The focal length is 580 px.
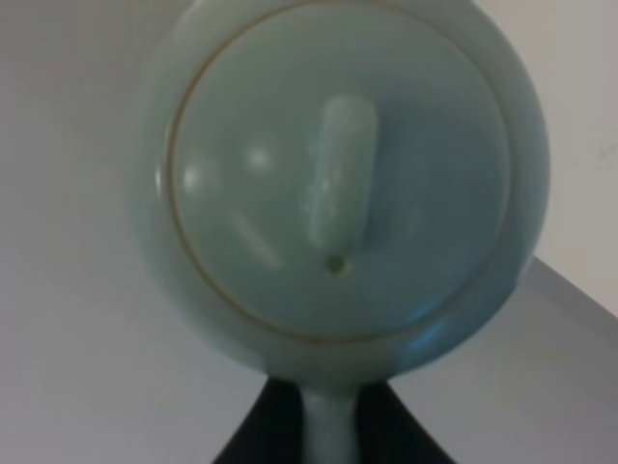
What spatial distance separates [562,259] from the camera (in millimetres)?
342

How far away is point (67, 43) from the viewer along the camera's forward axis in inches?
11.43

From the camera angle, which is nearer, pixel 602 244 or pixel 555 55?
pixel 555 55

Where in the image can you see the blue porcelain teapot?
[338,184]

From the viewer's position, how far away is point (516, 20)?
20.0 centimetres

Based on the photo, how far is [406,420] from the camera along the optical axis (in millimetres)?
97

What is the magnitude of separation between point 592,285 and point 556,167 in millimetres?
124

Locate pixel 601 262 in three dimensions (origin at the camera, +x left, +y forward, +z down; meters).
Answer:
(-0.160, 0.329, 0.015)

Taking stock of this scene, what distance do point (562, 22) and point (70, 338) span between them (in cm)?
27.8

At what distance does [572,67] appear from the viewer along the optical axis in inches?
8.25

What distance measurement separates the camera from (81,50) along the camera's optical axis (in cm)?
29.1

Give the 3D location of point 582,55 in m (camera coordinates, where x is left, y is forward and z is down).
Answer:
(-0.092, 0.203, -0.062)

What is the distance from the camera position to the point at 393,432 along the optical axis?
0.094 m

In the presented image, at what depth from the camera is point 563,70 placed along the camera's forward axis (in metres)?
0.213

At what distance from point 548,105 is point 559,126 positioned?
0.013 meters
